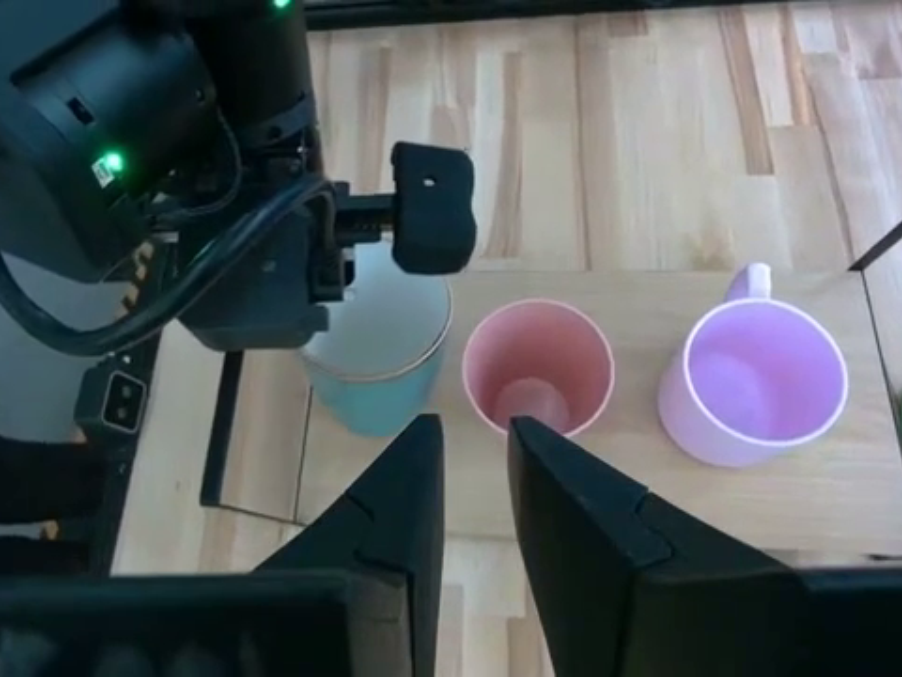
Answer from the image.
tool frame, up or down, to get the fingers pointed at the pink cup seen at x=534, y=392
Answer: The gripper should go down.
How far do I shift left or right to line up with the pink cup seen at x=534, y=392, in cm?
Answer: It's 6.1 centimeters to the right.
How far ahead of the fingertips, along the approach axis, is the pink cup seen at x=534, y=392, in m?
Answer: Still 0.290 meters.
